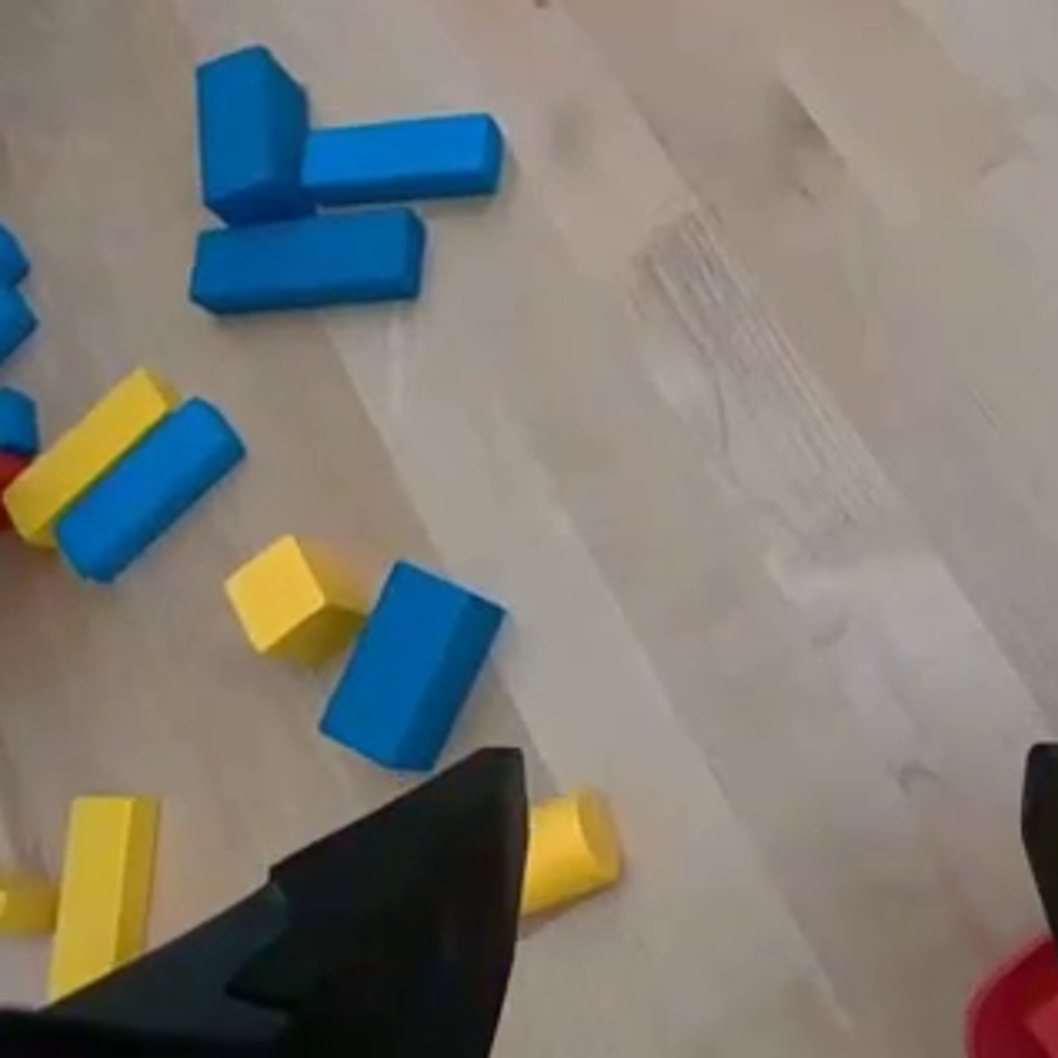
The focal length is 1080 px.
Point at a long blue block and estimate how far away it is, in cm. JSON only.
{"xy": [335, 255], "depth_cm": 39.6}
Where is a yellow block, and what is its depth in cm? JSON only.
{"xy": [135, 402], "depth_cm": 40.6}
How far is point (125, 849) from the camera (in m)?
0.37
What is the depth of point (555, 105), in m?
0.40
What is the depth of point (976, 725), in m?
0.32
